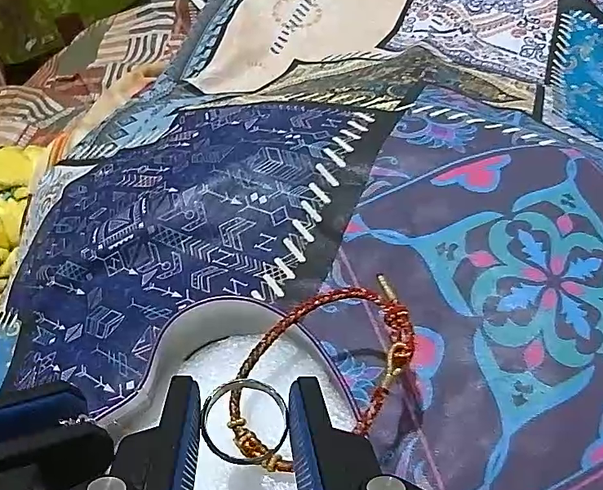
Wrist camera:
foreground pick, the spot at pixel <152, 215> vs the spot at pixel <342, 53>:
the spot at pixel <152, 215>
foreground pick, the spot at pixel <290, 77> vs the spot at pixel <109, 170>:
the spot at pixel <109, 170>
foreground pick, the spot at pixel <340, 26> vs the spot at pixel <466, 149>:
the spot at pixel <466, 149>
the spot at pixel <314, 253> depth value:
22 centimeters
